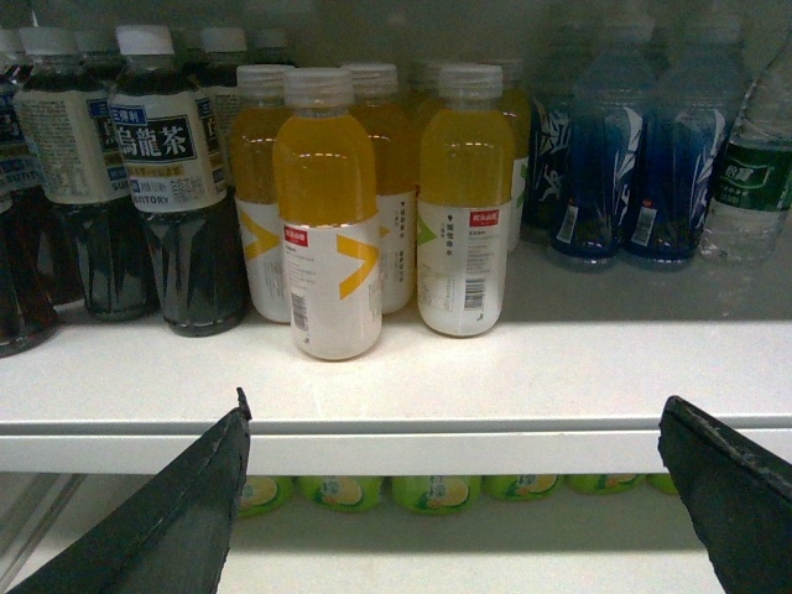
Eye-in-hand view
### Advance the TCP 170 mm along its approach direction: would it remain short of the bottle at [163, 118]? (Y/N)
Y

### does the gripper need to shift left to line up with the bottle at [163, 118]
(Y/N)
Y

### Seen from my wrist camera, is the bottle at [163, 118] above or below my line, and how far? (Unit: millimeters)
Up 21 mm

